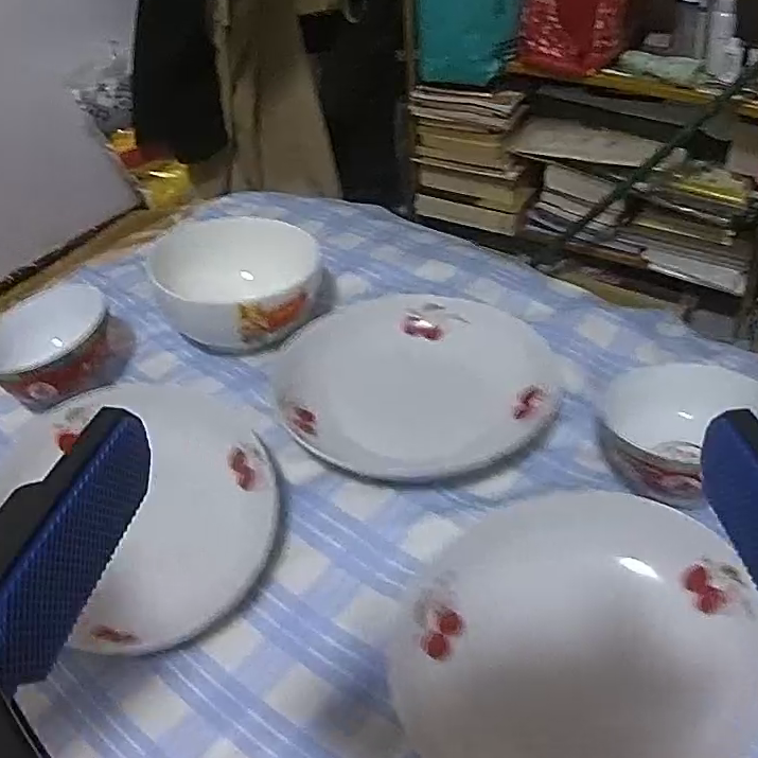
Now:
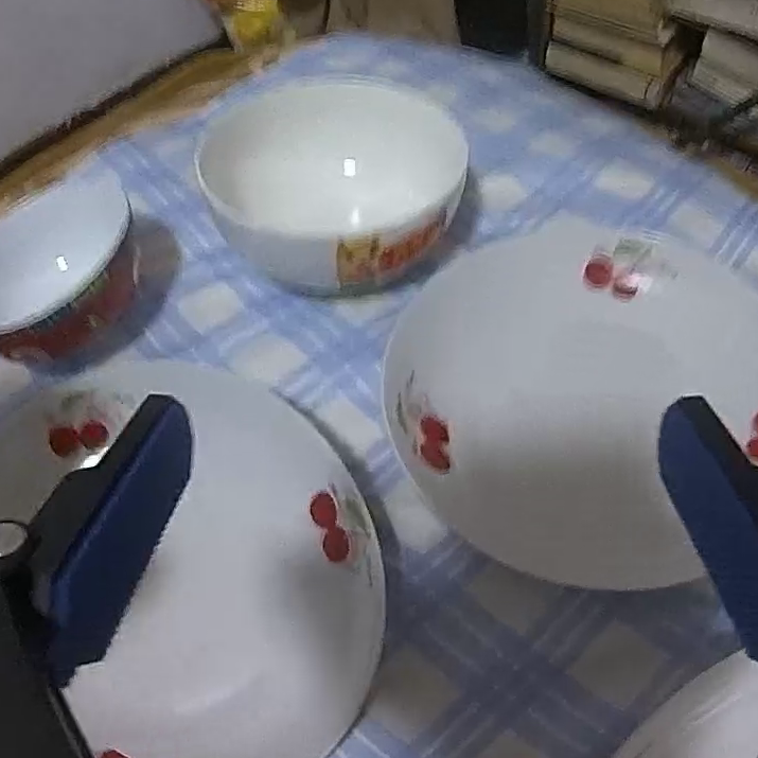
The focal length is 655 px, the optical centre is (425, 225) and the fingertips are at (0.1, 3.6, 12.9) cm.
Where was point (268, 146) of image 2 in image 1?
[192, 263]
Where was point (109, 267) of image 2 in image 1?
[95, 334]
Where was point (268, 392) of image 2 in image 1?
[200, 396]
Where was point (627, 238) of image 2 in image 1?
[429, 301]
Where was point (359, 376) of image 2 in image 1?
[257, 394]
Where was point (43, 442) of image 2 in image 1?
[53, 441]
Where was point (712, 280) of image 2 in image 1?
[492, 320]
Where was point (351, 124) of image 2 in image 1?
[244, 245]
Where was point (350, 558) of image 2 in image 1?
[256, 484]
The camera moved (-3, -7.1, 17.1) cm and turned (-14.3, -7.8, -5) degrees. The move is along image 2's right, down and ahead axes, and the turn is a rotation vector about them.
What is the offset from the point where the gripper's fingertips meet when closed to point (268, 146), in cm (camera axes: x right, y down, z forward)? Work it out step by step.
Same point in image 1: (192, 263)
Lens distortion: small
Without the rotation = (192, 263) rotated by (14.3, 7.8, 5) degrees = (290, 83)
Shift in y = 83 − 146 = -63 px
Pixels from centre = 83 − 225 = -142 px
Depth = (focal length × move down − pixels from centre × move ahead) / shift = (655 × (-7.1) − (-142) × 17.1) / (-63) = (-4650.5 − (-2428.2)) / (-63) = -2222.3 / (-63) = 35.3 cm
Right of the camera ≈ -8.7 cm
Down from the camera ≈ -4.3 cm
Offset = (right, down, depth) − fingertips = (-8.7, -4.3, 35.3) − (0.1, 3.6, 12.9) = (-8.8, -7.9, 22.4) cm
Would the fingertips close on that exact spot? no
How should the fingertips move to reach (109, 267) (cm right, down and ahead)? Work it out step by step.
Same point in image 1: (95, 334)
Lens distortion: noticeable, but triangulation still works here
Without the rotation = (95, 334) rotated by (14.3, 7.8, 5) degrees = (201, 144)
Shift in y = 144 − 267 = -123 px
Pixels from centre = 144 − 225 = -81 px
Depth = (focal length × move down − pixels from centre × move ahead) / shift = (655 × (-7.1) − (-81) × 17.1) / (-123) = (-4650.5 − (-1385.1)) / (-123) = -3265.4 / (-123) = 26.5 cm
Right of the camera ≈ -14.0 cm
Down from the camera ≈ 1.9 cm
Offset = (right, down, depth) − fingertips = (-14.0, 1.9, 26.5) − (0.1, 3.6, 12.9) = (-14.1, -1.7, 13.6) cm
Would the fingertips close on that exact spot? no
